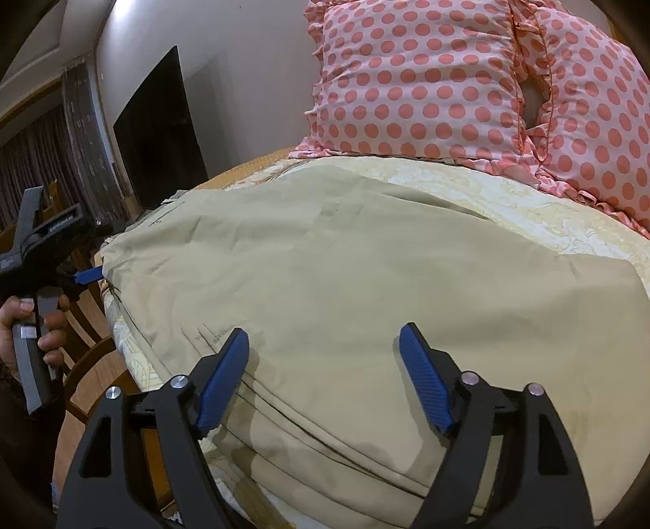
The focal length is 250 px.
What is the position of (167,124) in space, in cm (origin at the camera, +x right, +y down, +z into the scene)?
(-59.1, -53.1, 69.3)

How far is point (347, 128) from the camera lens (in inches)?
16.96

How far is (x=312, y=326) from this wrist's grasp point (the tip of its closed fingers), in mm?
9

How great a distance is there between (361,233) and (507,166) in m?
0.291

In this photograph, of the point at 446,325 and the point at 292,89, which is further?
the point at 292,89

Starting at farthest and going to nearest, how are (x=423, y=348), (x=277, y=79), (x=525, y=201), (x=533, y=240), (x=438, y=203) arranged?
(x=277, y=79) → (x=525, y=201) → (x=438, y=203) → (x=533, y=240) → (x=423, y=348)

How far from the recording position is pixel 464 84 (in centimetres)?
28.1

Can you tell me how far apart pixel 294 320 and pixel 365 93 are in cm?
43.6

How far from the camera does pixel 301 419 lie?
3.70 inches

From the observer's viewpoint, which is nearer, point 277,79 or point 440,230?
point 440,230

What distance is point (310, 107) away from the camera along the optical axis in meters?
0.592

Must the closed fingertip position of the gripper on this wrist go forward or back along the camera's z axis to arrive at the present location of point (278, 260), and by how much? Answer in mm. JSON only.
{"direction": "forward", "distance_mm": 54}

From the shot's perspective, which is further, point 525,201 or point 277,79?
point 277,79

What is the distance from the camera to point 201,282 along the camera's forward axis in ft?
0.585

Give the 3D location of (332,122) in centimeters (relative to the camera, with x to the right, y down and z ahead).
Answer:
(1.5, -28.9, 44.8)

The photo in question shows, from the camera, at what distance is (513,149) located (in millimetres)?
282

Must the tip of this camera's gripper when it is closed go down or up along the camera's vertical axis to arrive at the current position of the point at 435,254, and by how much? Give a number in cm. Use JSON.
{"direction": "up", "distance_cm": 4.5}

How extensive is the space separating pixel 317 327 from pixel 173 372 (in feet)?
0.309

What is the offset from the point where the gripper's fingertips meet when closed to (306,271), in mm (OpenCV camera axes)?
(-13, -33, 38)

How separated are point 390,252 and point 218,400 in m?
0.138

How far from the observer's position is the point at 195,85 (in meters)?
0.749

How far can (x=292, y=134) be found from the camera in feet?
2.220

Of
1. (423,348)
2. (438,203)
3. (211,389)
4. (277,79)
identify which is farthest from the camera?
(277,79)

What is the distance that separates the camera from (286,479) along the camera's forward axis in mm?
75

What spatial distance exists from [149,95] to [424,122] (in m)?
1.040

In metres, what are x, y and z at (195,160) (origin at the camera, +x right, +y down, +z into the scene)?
(-0.453, -0.369, 0.736)

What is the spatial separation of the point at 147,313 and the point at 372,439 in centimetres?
17.8
